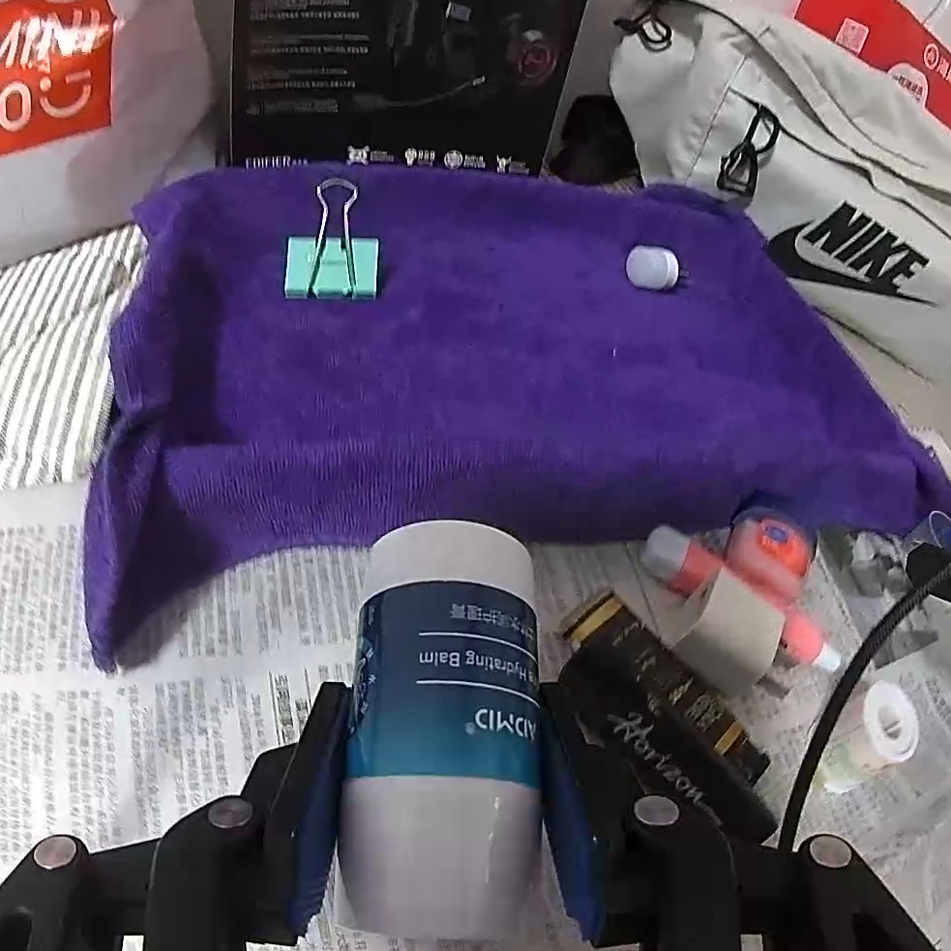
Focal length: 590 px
The width across the balm jar at pixel (446, 709) works out to 3.1 centimeters.
The purple towel at pixel (499, 390) has a depth from the camera of 22.7 centimeters.
distance from the small white cap at pixel (654, 266) to the green clip at pixel (335, 264) is roughly 16.9 centimeters
